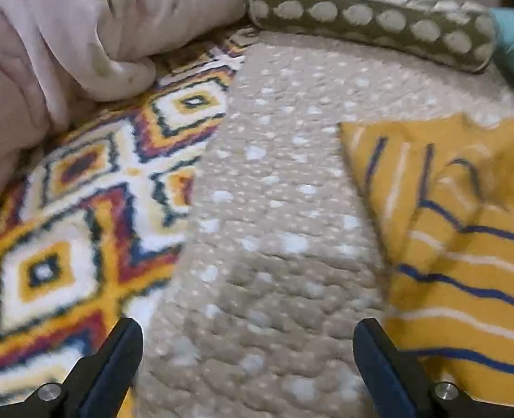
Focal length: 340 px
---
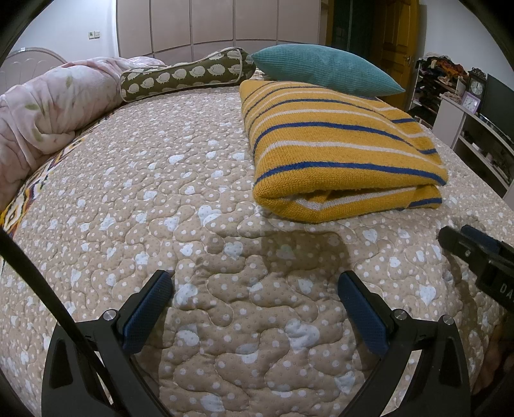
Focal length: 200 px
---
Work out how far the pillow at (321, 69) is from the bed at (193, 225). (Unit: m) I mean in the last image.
about 0.493m

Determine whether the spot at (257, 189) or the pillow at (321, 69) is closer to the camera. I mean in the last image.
the spot at (257, 189)

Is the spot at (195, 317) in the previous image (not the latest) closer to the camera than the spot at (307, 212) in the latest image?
no

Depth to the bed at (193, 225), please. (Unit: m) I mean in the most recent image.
about 0.135m

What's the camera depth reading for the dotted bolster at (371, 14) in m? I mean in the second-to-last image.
about 0.425m

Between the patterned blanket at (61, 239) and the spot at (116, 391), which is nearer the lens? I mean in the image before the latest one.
the spot at (116, 391)

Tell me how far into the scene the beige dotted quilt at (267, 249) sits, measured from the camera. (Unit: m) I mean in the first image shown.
about 0.215m

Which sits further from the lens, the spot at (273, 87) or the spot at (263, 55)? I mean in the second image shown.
the spot at (263, 55)

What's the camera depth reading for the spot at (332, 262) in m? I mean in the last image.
about 0.113m

